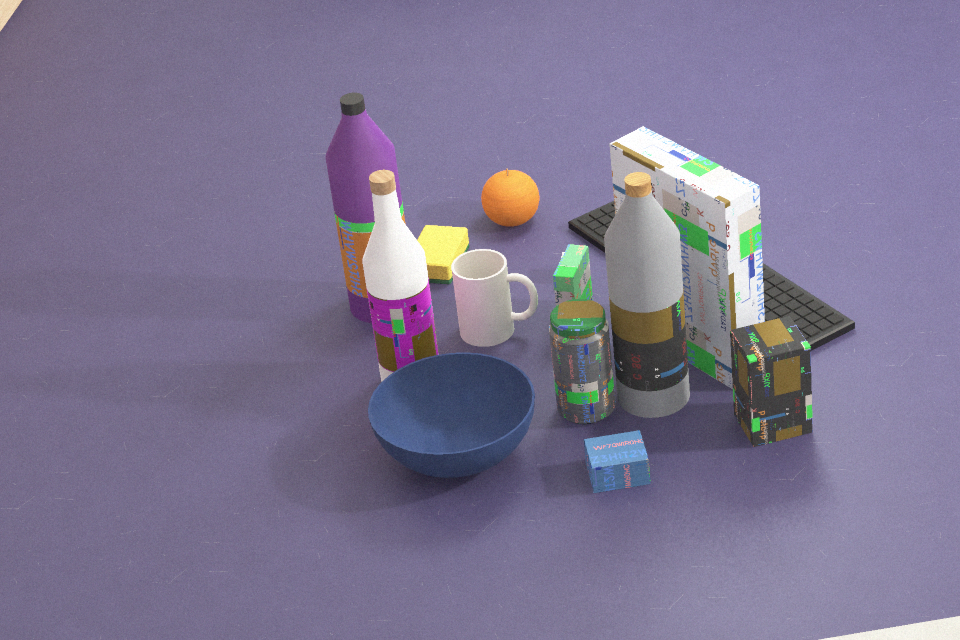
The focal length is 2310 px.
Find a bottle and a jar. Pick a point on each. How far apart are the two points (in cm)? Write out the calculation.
Bottle: at (397, 284), depth ≈ 276.7 cm
Jar: at (582, 361), depth ≈ 272.6 cm
Gap in the image plane ≈ 23.8 cm
Depth gap = 276.7 - 272.6 = 4.1 cm
Distance = sqrt(gap in the image plane^2 + depth gap^2) = sqrt(23.8^2 + 4.1^2) = 24.2 cm
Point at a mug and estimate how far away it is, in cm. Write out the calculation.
Position in the image: (487, 297)
Edge pixels: (490, 250), (502, 341)
Size in pixels = sqrt((502 - 490)^2 + (341 - 250)^2) = 92 px
True size ≈ 11.7 cm
Distance = focal length * true size / size in pixels = 2310 * 11.7 / 92 = 293.8 cm
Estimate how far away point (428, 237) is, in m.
3.106
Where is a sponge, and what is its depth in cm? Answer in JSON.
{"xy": [442, 250], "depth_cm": 307.7}
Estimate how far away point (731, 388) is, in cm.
281.4
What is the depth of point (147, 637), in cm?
255.4
